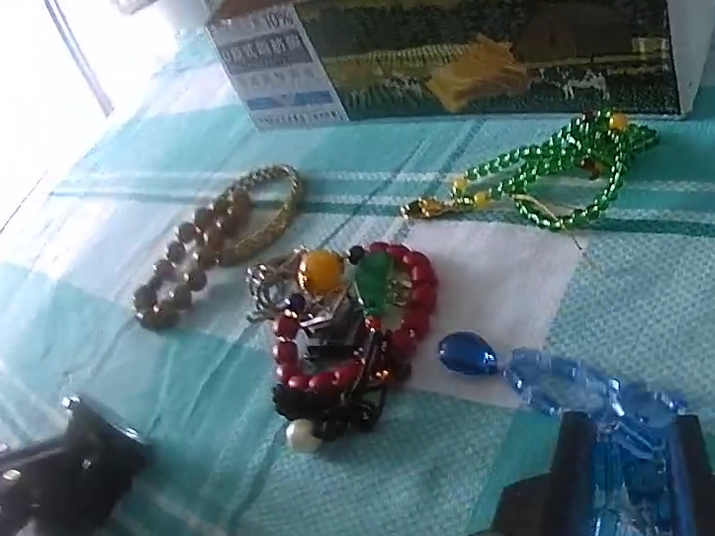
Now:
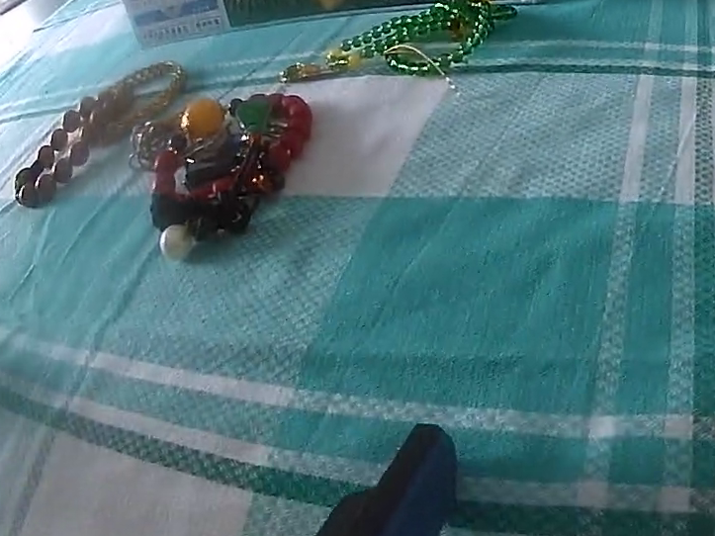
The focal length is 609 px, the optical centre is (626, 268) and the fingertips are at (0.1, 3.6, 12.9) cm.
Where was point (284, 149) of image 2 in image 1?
[407, 331]
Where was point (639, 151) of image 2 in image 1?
out of view
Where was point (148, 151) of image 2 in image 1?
[267, 300]
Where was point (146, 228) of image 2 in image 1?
[271, 404]
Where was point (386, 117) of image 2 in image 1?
[516, 292]
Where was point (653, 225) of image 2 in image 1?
out of view
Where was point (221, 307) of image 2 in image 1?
[354, 520]
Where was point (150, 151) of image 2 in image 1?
[269, 301]
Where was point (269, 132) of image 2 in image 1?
[391, 304]
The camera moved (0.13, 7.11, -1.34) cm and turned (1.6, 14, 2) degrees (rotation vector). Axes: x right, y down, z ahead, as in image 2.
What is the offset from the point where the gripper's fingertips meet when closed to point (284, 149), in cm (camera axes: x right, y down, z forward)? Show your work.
Same point in image 1: (407, 331)
Lens distortion: too large to triangulate
Depth by eye ≈ 18.3 cm
Right of the camera ≈ -11.8 cm
Down from the camera ≈ -4.1 cm
Offset = (right, down, depth) − fingertips = (-11.8, -4.1, 18.3) − (0.1, 3.6, 12.9) = (-11.9, -7.7, 5.4) cm
Between the fingers? no
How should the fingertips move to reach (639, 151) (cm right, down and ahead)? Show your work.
Same point in image 1: out of view, so can't triangulate
Depth by eye ≈ 19.1 cm
Right of the camera = (x − centre x) × depth ÷ focal length = (639 − 626) × 19.1 ÷ 609 = 0.4 cm
Down from the camera = (y − centre y) × depth ÷ focal length = (151 − 268) × 19.1 ÷ 609 = -3.7 cm
Offset = (right, down, depth) − fingertips = (0.4, -3.7, 19.1) − (0.1, 3.6, 12.9) = (0.3, -7.3, 6.2) cm
Between the fingers? no
